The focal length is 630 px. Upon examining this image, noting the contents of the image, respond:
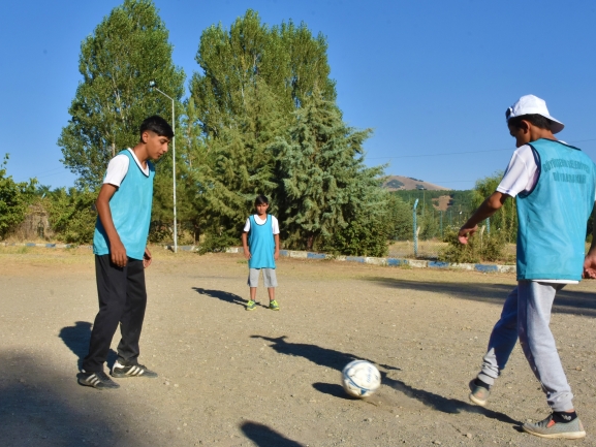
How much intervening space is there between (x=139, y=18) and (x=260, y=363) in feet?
128

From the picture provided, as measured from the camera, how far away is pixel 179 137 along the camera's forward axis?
3542 centimetres

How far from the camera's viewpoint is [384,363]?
601 cm

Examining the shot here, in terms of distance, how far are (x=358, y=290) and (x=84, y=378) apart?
28.3 ft

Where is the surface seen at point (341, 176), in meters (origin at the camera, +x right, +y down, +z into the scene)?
(1.66, -1.82, 24.15)

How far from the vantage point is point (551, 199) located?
12.9 feet

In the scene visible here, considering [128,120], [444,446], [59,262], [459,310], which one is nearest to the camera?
[444,446]

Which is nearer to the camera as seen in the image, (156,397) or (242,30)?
(156,397)

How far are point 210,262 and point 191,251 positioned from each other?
6.43m

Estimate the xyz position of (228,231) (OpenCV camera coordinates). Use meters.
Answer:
(-3.06, 0.37, 28.06)

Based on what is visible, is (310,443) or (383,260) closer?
(310,443)

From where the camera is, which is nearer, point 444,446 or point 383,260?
point 444,446

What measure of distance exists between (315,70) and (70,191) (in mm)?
18190

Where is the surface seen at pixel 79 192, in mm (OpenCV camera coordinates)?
(-12139, -1719, 35392)

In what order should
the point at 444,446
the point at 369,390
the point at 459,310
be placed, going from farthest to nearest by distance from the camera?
the point at 459,310 > the point at 369,390 > the point at 444,446

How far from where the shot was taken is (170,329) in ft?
26.1

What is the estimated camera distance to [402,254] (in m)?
26.5

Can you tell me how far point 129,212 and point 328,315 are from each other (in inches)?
185

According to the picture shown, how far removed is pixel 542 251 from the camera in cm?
391

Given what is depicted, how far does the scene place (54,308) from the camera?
993 cm

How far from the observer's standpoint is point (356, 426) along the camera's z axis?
4098 millimetres

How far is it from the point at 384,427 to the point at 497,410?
37.4 inches

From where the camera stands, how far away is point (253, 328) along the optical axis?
318 inches
